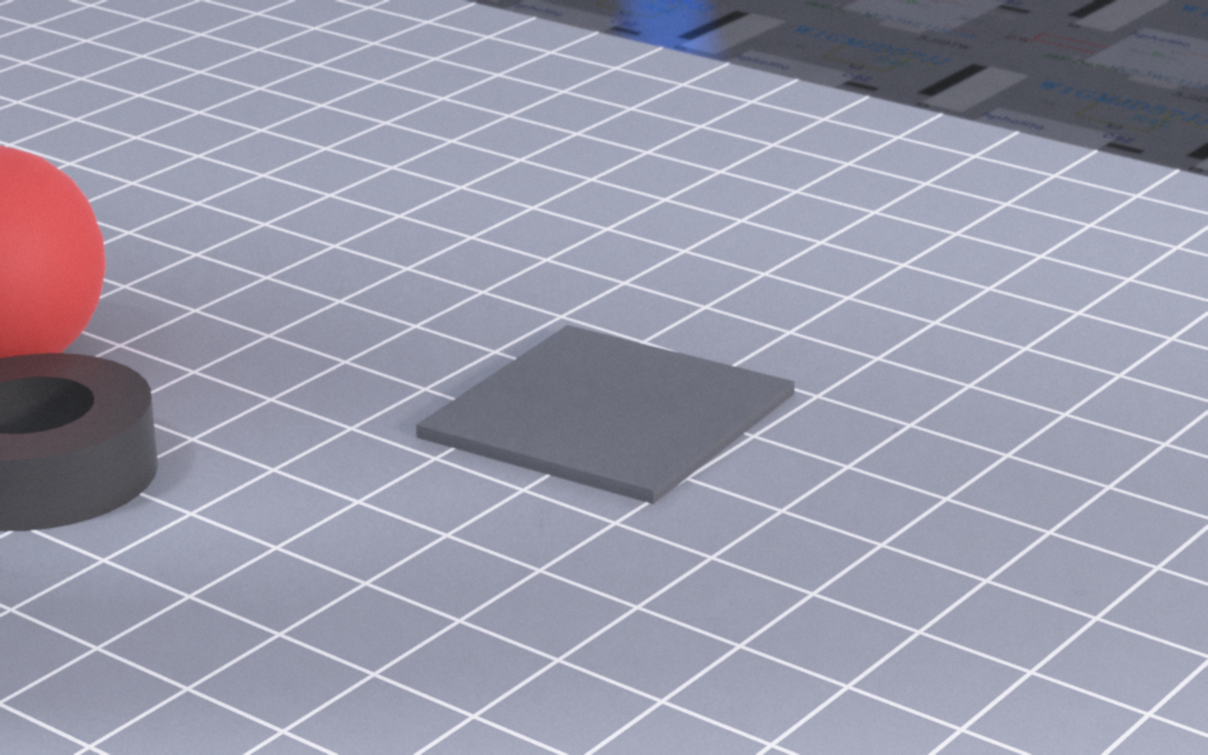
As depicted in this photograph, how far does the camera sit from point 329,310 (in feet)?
2.603

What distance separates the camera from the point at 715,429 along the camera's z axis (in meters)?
0.714

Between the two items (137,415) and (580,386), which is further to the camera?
(580,386)

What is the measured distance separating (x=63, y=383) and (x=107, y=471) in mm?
39

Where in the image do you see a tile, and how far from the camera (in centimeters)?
(607,412), 72.4 centimeters

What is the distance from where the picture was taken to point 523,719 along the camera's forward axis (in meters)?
0.602

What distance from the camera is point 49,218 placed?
73.2 cm

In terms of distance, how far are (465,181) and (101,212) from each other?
11.1 cm

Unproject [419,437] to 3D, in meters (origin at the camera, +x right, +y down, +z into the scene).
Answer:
(-0.047, 0.015, 0.721)

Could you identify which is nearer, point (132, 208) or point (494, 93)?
point (132, 208)

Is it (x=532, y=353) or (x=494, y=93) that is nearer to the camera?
(x=532, y=353)

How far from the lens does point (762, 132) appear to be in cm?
91.3

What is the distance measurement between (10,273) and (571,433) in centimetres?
14.8

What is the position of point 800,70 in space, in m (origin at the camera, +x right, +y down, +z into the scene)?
(0.214, -0.334, 3.106)

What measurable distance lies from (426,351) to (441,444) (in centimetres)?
5.6

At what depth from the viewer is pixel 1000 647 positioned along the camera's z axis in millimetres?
625

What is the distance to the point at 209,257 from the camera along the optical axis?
0.829 meters

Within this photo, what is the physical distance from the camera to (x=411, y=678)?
618mm
